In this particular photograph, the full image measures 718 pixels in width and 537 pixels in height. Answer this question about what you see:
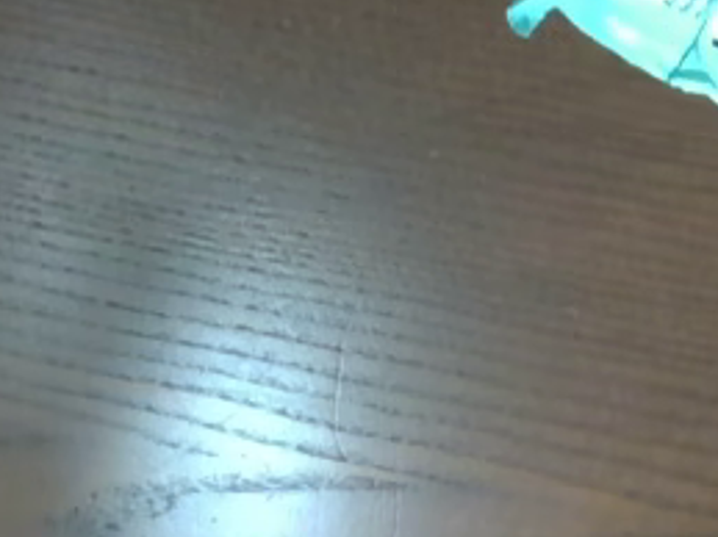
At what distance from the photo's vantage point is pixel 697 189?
0.237 meters

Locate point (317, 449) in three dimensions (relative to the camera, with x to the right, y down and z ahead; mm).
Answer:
(-13, 52, 260)

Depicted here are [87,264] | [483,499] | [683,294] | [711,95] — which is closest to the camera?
[711,95]

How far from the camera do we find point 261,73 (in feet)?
0.696

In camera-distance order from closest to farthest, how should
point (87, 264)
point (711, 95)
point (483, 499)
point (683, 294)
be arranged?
point (711, 95) → point (87, 264) → point (683, 294) → point (483, 499)

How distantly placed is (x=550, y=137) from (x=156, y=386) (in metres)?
0.122

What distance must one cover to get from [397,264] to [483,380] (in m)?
0.044

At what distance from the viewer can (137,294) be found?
233mm

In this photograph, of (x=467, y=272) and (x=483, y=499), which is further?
(x=483, y=499)

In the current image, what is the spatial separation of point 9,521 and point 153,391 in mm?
66

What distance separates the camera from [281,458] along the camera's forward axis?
10.23 inches

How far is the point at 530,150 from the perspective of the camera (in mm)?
228

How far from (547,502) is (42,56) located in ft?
0.622

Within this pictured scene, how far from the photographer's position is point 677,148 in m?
0.232

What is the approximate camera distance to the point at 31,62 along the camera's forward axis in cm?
20.4

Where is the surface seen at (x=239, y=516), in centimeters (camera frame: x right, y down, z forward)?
(-3.6, 7.4, 26.7)

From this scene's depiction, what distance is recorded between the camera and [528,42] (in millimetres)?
216

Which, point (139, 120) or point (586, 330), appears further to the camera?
point (586, 330)

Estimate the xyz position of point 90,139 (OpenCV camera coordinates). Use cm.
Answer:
(-6.6, -3.2, 21.3)

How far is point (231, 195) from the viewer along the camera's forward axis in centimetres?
22.4

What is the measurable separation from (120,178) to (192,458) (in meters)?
0.087

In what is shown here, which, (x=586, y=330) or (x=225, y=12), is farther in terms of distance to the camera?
(x=586, y=330)

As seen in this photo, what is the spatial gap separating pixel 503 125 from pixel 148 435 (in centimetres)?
12.8
